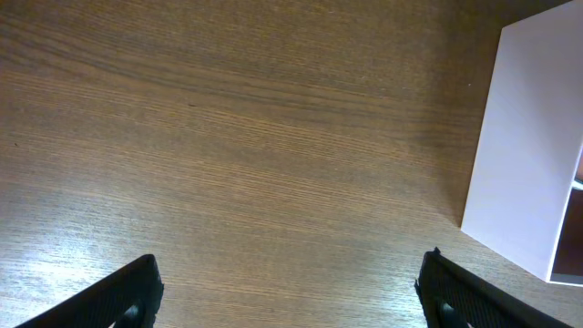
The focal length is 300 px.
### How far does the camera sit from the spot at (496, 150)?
About 0.249 m.

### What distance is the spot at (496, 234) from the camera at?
About 0.242 m.

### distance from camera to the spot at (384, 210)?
About 0.280 m.

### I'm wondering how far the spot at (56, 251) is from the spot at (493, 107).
About 0.413 m.

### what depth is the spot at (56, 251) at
About 0.268 m.

